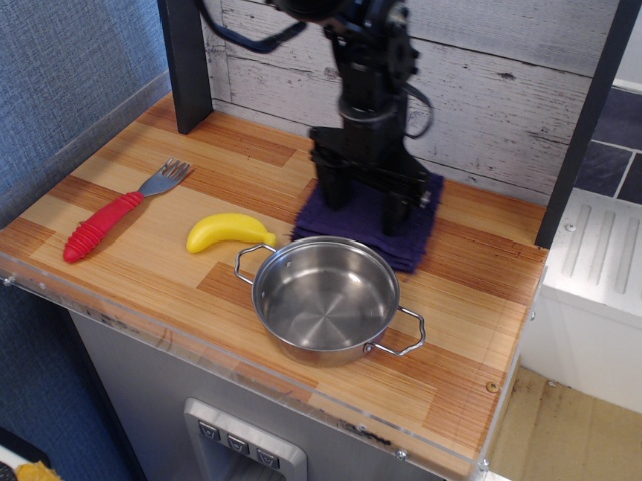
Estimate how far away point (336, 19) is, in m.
0.313
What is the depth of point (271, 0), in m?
0.317
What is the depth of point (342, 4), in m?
0.290
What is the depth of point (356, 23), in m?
0.333
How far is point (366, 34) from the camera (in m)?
0.335
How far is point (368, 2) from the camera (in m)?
0.330
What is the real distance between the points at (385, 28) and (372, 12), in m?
0.023
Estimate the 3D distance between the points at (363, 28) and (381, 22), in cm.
2.1
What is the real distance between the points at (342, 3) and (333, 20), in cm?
2.3
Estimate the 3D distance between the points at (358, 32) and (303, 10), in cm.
4.6
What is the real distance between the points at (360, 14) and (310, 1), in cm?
5.1
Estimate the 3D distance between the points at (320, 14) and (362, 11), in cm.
4.2
